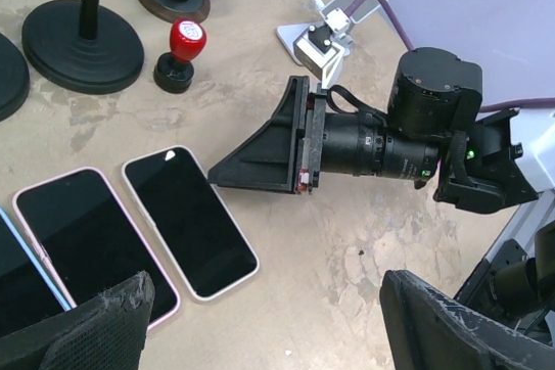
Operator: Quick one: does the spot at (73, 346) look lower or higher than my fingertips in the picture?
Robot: Lower
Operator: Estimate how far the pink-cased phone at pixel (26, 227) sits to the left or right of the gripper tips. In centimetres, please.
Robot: Left: 20.4 cm
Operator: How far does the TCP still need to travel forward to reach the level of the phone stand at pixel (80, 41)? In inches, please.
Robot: 12.8 in
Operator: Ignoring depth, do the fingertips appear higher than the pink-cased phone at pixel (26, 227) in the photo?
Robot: No
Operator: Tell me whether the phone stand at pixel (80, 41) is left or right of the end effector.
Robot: Left
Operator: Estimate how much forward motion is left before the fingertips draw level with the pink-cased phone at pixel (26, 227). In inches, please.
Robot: 5.3 in
